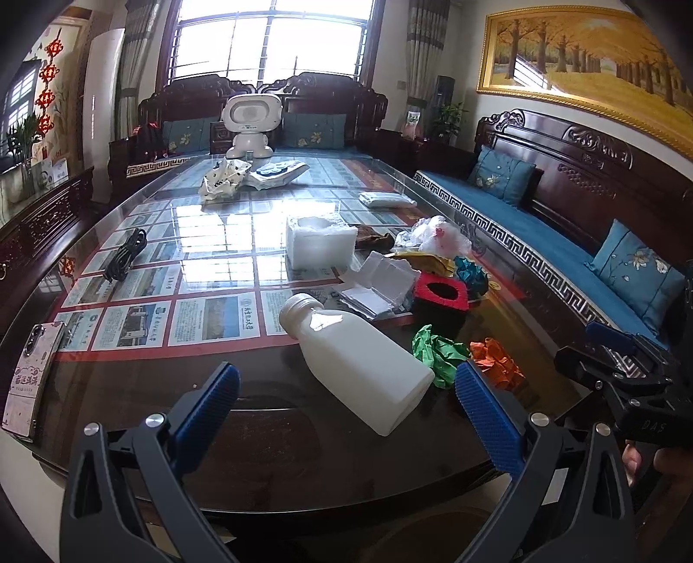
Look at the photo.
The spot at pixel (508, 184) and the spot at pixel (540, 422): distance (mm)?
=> 1754 mm
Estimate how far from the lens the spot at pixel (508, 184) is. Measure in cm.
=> 136.2 cm
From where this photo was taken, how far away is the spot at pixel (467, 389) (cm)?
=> 10.0 cm
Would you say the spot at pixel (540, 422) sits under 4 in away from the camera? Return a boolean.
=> true
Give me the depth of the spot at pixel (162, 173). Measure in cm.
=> 135.4 cm
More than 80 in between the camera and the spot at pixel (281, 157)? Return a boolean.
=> false
